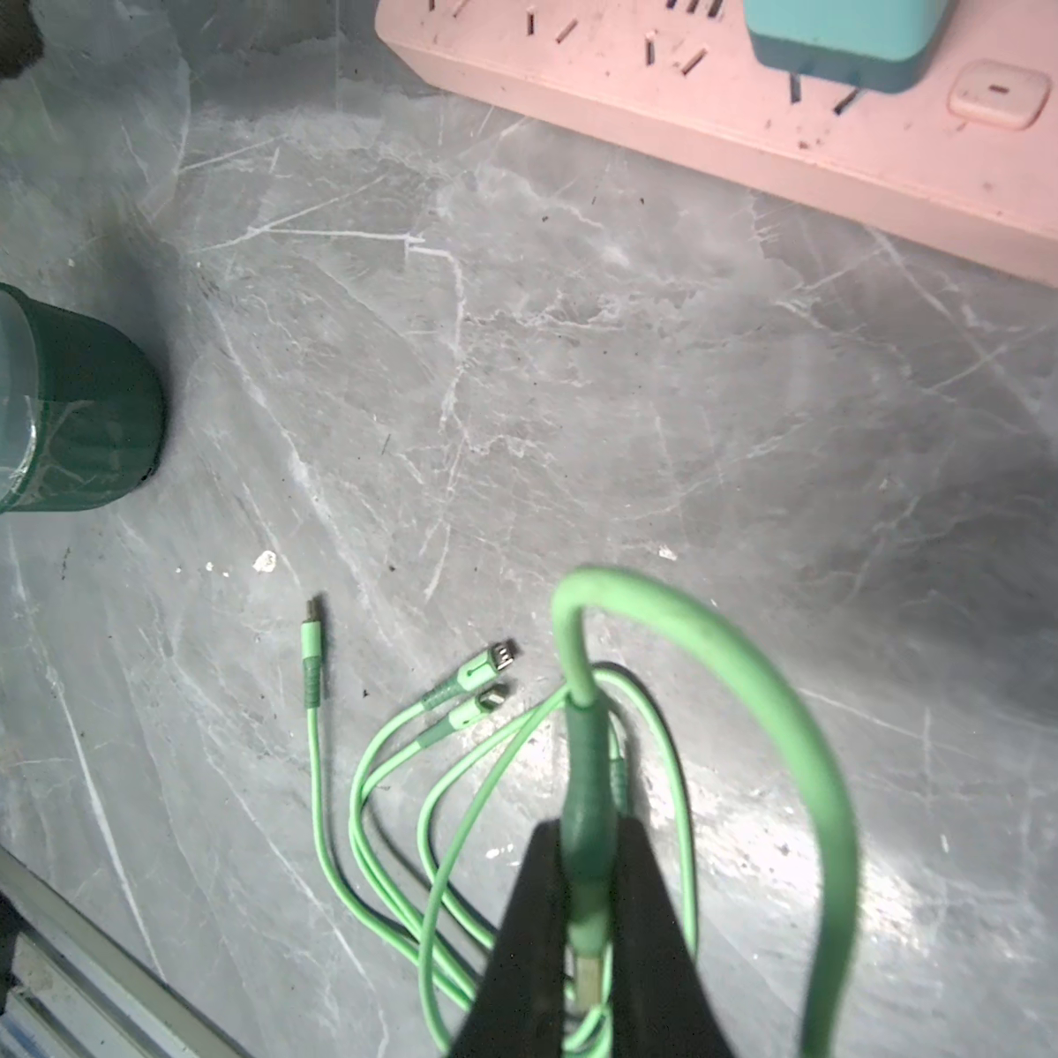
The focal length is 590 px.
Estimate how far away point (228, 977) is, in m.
0.263
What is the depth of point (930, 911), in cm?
15.4
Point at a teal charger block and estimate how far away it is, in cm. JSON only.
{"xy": [854, 41], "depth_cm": 12.6}
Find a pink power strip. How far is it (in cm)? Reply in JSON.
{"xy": [1024, 163], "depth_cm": 12.3}
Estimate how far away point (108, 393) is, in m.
0.258
